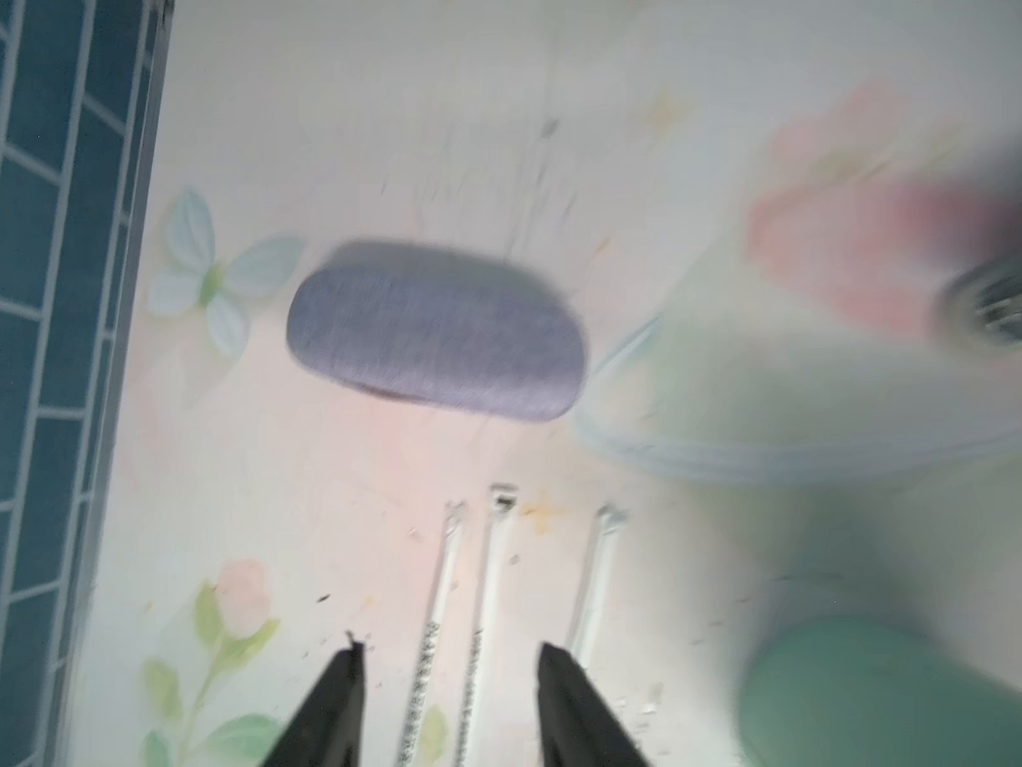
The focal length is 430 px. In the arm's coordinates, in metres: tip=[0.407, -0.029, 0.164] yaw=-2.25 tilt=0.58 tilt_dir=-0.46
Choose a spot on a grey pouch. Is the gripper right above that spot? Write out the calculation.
Grey pouch: pixel (432, 331)
Spot straight below the gripper: (487, 533)
Error right in the image: about -0.024 m
Error up in the image: about 0.099 m
Image right, in the arm's axes = (cos(yaw), sin(yaw)) = (cos(-2.25), sin(-2.25)) = (-0.628, -0.778)
Image up, in the arm's axes = (-sin(yaw), cos(yaw)) = (0.778, -0.628)
Move = error right * image right + error up * image up = -0.024 * (-0.628, -0.778) + 0.099 * (0.778, -0.628) = (0.092, -0.044) m
Goal = tip + move = (0.407, -0.029) + (0.092, -0.044) = (0.499, -0.073) m
Distance to move = sqrt(0.092^2 + (-0.044)^2) = 0.102 m
Lined up (within 0.02 m)? 0.102 >= 0.02, so no
